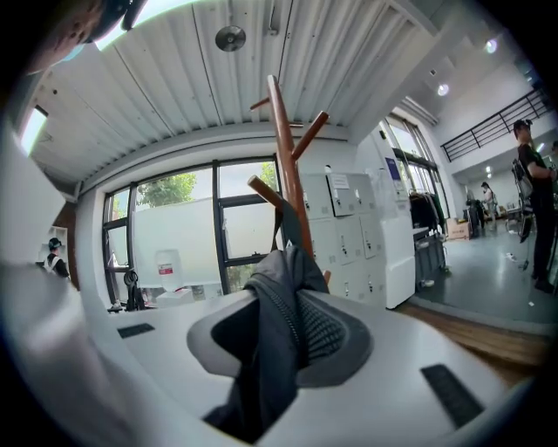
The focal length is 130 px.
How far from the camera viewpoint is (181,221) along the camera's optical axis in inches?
63.48

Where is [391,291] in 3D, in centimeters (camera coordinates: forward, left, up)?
(113.0, -125.1, -76.6)

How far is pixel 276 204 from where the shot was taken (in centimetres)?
15.6

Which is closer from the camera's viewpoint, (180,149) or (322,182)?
(322,182)

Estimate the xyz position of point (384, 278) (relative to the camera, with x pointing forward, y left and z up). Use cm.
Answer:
(118.1, -115.5, -61.9)

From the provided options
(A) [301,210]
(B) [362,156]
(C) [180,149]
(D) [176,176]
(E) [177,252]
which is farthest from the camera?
(B) [362,156]

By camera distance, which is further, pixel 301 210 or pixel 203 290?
pixel 203 290

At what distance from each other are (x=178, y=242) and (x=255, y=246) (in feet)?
3.63

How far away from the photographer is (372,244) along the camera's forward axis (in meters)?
1.19

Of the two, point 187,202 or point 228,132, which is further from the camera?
point 187,202

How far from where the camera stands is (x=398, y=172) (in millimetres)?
2021

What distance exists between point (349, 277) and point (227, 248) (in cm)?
147.5

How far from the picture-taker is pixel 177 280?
108.2 cm

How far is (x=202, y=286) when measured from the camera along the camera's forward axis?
1.54 meters

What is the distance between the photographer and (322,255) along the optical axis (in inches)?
43.52

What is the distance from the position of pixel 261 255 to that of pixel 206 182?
132.5cm

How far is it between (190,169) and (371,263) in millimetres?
2688

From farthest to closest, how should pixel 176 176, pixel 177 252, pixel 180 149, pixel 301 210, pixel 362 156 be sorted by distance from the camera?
pixel 362 156, pixel 176 176, pixel 180 149, pixel 177 252, pixel 301 210

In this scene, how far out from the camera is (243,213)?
69.02 inches

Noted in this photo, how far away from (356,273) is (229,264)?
1471 millimetres

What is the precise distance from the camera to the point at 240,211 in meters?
1.75

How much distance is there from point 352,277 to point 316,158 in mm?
1578

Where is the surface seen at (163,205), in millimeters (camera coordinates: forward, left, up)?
(1600, 1785, 270)
